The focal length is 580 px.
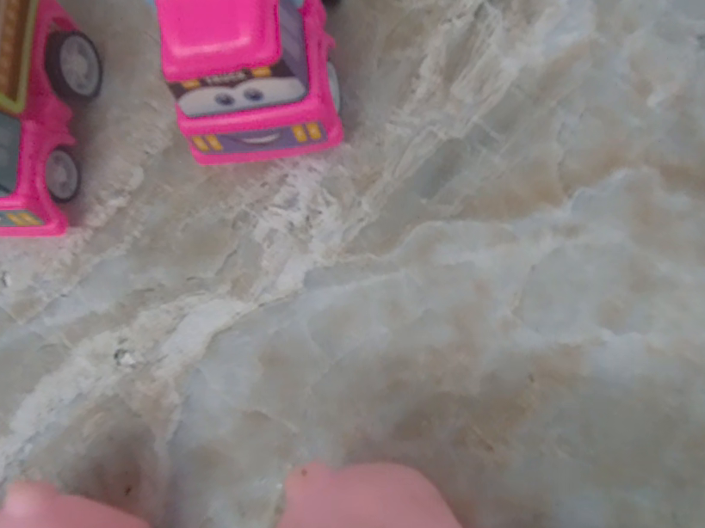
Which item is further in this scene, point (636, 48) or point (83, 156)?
point (83, 156)

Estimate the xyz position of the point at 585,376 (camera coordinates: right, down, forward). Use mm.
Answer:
(41, 19, 98)

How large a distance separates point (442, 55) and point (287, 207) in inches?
1.63

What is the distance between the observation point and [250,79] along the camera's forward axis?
9.8cm

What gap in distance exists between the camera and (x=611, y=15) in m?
0.107

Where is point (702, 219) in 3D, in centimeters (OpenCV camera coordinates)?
(6.1, -0.7, 9.7)

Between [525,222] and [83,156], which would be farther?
[83,156]

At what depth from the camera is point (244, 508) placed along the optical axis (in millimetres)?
110

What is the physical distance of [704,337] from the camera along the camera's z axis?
0.308ft

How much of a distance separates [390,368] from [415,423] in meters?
0.011

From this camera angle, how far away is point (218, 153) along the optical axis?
114mm

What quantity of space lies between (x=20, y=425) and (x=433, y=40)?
0.112 metres

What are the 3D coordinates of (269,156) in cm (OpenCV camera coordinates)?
(-1.6, -1.9, 11.4)

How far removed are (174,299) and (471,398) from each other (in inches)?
2.45

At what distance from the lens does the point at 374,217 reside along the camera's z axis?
0.113 meters

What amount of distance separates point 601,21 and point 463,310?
0.188 ft

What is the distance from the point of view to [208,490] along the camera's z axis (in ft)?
0.369

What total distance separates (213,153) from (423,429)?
63 millimetres

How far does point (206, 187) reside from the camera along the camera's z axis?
0.123 m

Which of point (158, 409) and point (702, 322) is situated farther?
point (158, 409)

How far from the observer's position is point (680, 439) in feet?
0.303
